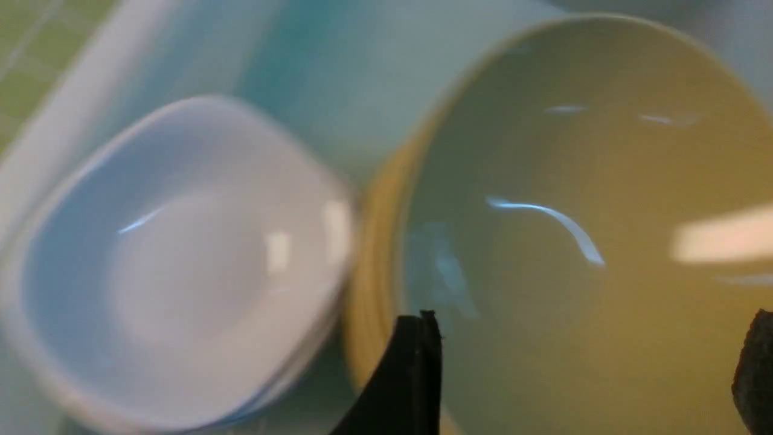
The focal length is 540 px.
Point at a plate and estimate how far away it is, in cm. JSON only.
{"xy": [181, 272], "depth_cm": 26.1}
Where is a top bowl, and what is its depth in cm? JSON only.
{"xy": [574, 211], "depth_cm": 32.0}
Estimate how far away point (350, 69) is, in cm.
42.0
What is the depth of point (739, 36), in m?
0.442
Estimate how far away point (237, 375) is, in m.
0.243
